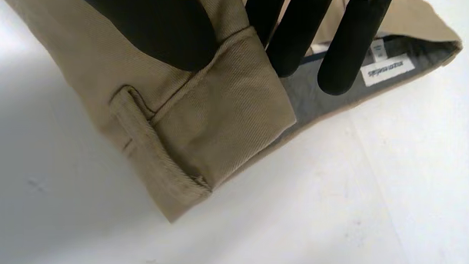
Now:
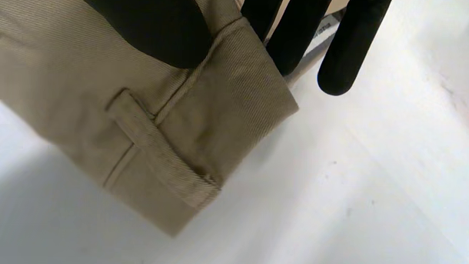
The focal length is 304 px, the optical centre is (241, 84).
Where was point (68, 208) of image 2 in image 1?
[105, 185]
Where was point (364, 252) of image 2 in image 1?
out of view
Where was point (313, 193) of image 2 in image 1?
[328, 248]
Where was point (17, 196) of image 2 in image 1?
[65, 157]
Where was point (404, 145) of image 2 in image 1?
[431, 229]
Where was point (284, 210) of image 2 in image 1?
[297, 256]
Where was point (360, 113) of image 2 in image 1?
[398, 182]
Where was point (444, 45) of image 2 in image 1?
out of view
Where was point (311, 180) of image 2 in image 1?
[330, 234]
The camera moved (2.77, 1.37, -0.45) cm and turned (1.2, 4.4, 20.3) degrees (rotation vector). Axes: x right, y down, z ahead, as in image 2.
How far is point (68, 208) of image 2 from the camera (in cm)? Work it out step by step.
In image 1: (105, 185)
Lens distortion: small
With the camera's turn undone = (105, 185) rotated by (-1.2, -4.4, -20.3) degrees = (122, 243)
Shift in x = 122 - 68 = 54 px
Pixels from centre = 122 - 241 = -119 px
Depth = (focal length * move right - pixels from centre * move ahead) / shift = (304 * 2.77 - (-119) * (-0.45)) / 54 = (842.08 - 53.55) / 54 = 788.53 / 54 = 14.6 cm
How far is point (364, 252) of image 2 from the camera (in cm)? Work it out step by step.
In image 1: out of view, so can't triangulate
Estimated depth ~ 19.8 cm
